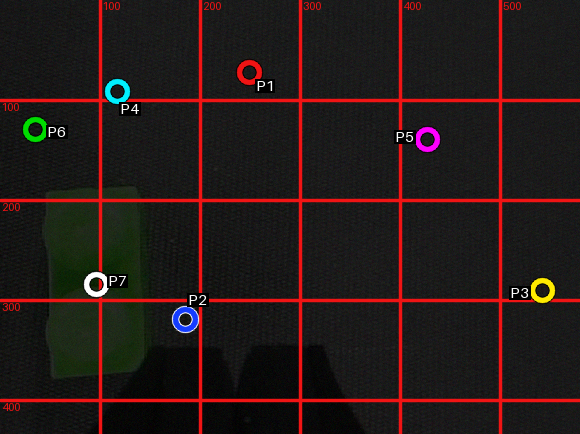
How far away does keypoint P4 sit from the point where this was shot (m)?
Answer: ~0.259m.
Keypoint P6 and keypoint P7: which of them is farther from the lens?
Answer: Keypoint P6.
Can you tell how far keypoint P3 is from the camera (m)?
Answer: ~0.275m.
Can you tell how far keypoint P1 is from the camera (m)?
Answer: ~0.267m.
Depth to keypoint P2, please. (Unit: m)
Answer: ~0.254m.
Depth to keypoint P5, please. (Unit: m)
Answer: ~0.274m.
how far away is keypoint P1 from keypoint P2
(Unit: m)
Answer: ~0.098m.
